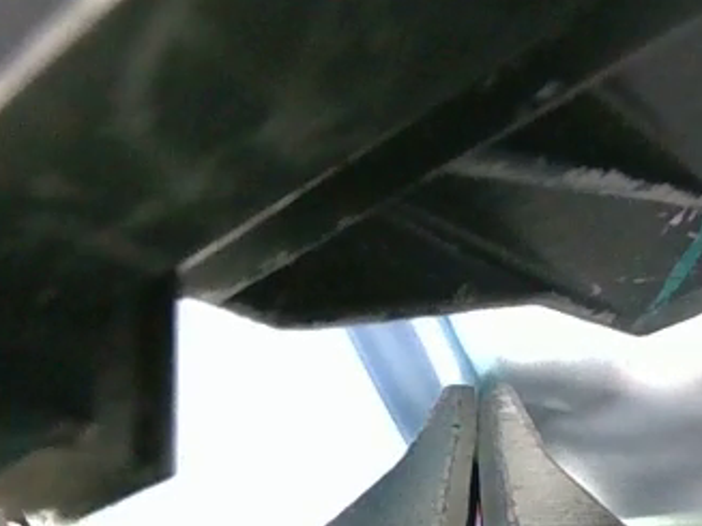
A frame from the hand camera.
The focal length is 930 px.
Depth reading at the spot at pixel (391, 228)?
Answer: Approximately 0.080 m.
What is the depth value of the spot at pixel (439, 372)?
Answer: Approximately 0.154 m.
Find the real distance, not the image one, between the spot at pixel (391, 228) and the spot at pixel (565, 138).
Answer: Approximately 0.019 m.
